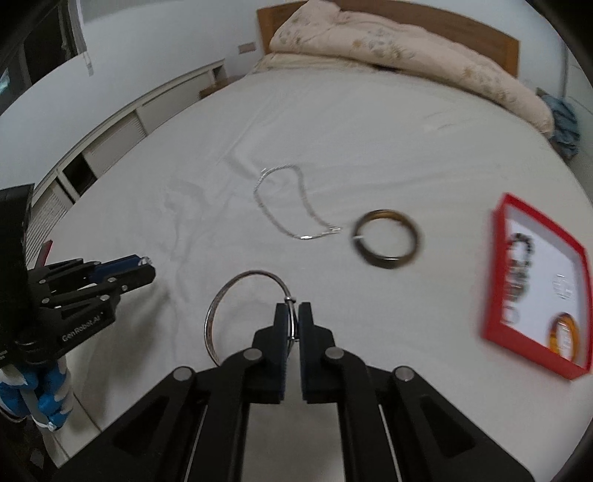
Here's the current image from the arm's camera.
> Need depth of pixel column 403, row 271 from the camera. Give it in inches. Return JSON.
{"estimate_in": 8.0}
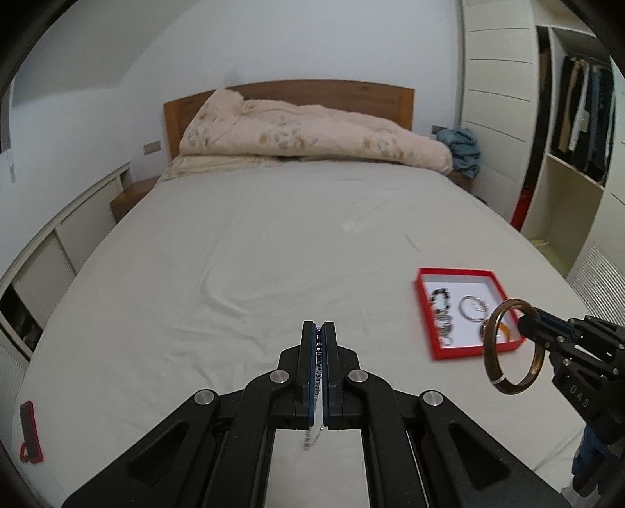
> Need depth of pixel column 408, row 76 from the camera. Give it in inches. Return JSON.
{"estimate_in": 50.1}
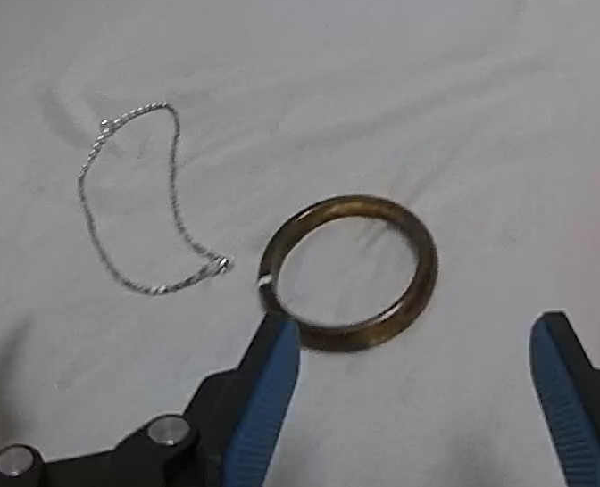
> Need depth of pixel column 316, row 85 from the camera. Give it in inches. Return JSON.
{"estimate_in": 12.4}
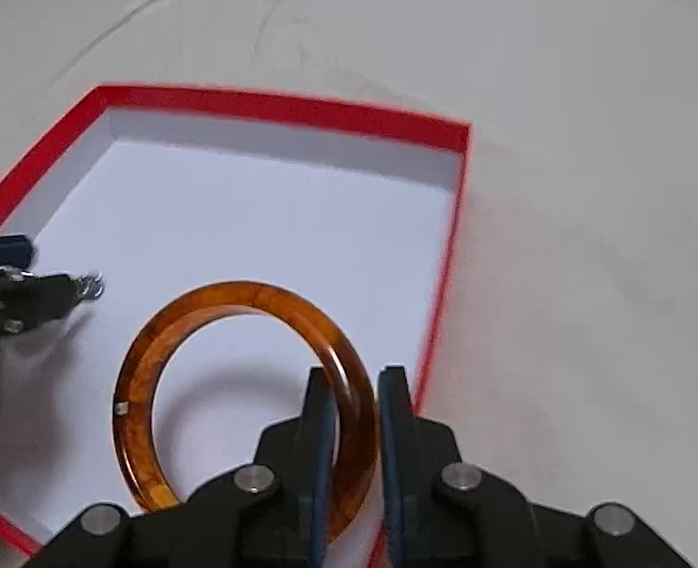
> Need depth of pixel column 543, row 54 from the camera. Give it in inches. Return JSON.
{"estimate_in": 12.3}
